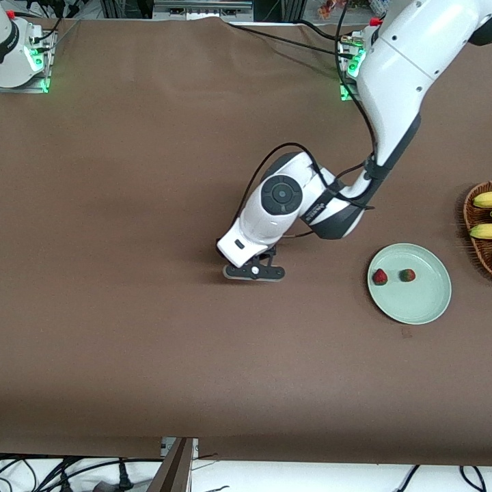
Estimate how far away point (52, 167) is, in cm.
118.3
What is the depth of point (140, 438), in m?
0.966
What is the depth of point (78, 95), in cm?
124.8
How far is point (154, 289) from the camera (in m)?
1.075
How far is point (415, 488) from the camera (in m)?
0.942
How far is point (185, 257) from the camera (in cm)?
110.3
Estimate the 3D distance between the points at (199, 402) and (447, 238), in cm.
73.5
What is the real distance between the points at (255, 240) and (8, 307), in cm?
62.2
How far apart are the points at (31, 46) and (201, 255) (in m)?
0.766
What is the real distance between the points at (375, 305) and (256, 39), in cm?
81.4
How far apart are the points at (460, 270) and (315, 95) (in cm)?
59.4
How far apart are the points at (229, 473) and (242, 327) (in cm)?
31.0
